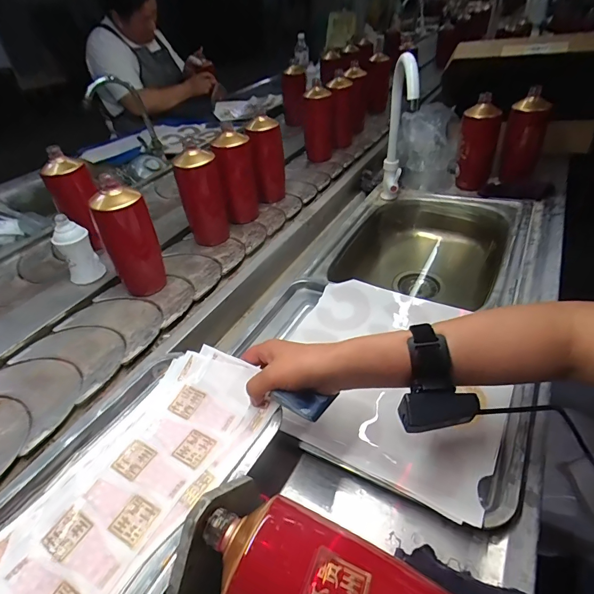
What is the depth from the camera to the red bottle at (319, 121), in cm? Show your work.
Edge pixels: (317, 80), (317, 163)
Real span parallel to the image plane ≈ 22.2 cm
Span in the image = 163 − 80 = 83 px
Focal length ≈ 390 px
Depth = focal length × real span ÷ span in the image = 390 × 22.2 ÷ 83 = 104.3 cm
